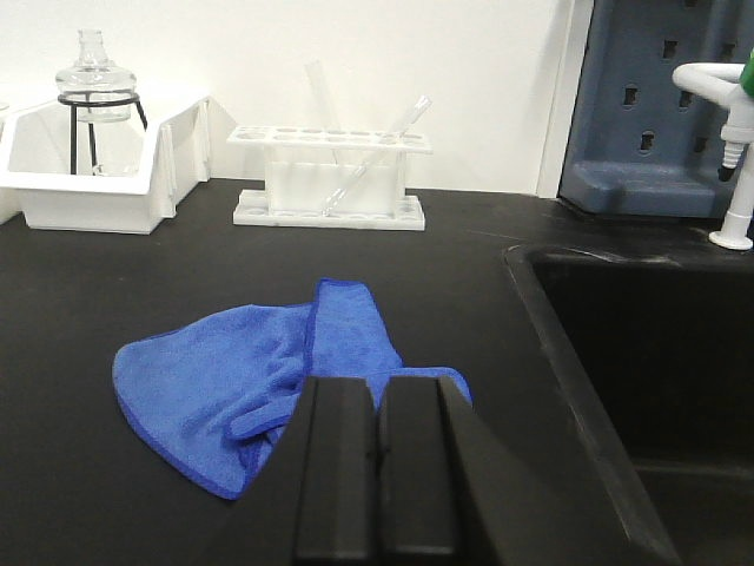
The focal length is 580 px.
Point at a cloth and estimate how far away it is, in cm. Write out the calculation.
Pixel: (207, 392)
Endpoints: (143, 438), (386, 334)
Apparent span = √((386 − 143)² + (438 − 334)²) = 264 px
Actual span ≈ 17.7 cm
Depth = focal length × actual span ÷ apparent span = 580 × 17.7 ÷ 264 = 38.9 cm
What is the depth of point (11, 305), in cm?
48.1
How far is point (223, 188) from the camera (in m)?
0.768
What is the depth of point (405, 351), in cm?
44.9
